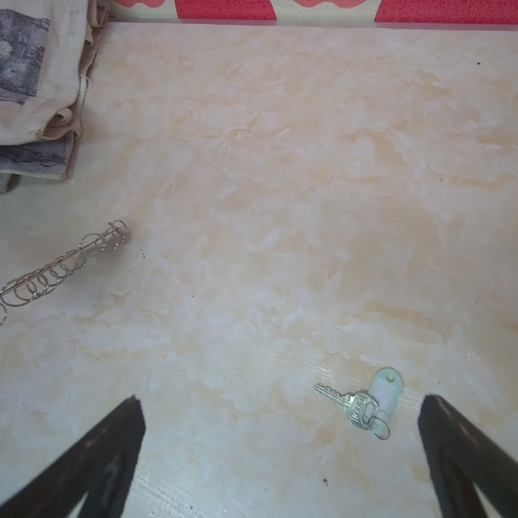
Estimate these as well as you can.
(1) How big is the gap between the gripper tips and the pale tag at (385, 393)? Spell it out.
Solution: eighteen centimetres
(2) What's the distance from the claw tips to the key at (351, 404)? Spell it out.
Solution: seventeen centimetres
